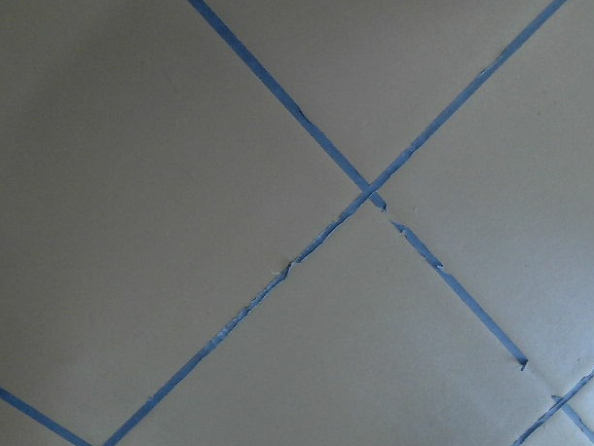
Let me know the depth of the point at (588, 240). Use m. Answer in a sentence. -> The depth of the point at (588, 240) is 0.526 meters.
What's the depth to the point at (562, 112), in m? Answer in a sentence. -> In camera coordinates, the point at (562, 112) has a depth of 0.480 meters.
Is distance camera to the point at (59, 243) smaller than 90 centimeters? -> yes
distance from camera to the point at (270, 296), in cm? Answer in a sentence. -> The range from the camera to the point at (270, 296) is 46.6 centimeters.
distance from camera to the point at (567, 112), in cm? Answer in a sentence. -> The point at (567, 112) sits 48.1 centimeters from the camera.
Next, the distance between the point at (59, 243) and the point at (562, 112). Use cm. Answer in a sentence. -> The distance from the point at (59, 243) to the point at (562, 112) is 52.0 centimeters.
